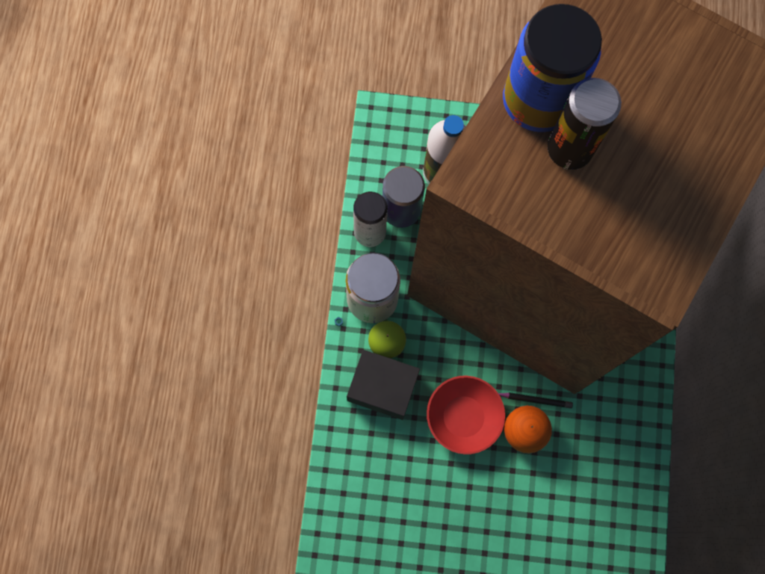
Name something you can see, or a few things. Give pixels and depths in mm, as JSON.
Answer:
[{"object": "pen", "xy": [537, 400], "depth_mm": 1586}, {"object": "can", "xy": [370, 218], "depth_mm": 1524}]

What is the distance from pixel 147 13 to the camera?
2.512m

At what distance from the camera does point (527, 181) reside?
3.709 ft

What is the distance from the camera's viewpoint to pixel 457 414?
158.5cm

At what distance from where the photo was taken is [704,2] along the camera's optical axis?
8.358 ft

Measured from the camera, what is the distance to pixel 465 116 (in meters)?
1.711

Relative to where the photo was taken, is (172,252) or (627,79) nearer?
(627,79)

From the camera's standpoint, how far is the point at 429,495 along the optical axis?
1.558m

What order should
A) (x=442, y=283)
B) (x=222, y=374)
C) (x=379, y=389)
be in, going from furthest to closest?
(x=222, y=374)
(x=379, y=389)
(x=442, y=283)

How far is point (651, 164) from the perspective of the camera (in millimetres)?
1138

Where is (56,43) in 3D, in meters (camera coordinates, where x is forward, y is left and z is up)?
(2.488, 0.813, 0.606)

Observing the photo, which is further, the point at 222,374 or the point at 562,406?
the point at 222,374

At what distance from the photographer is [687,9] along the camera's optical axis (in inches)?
46.70

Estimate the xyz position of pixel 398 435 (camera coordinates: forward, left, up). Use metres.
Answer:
(1.580, -0.025, -0.235)

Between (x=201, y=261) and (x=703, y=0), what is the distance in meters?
1.429

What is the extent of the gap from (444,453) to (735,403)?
605 mm

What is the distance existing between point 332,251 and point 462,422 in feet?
2.888

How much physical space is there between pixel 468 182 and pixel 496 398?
0.533 meters
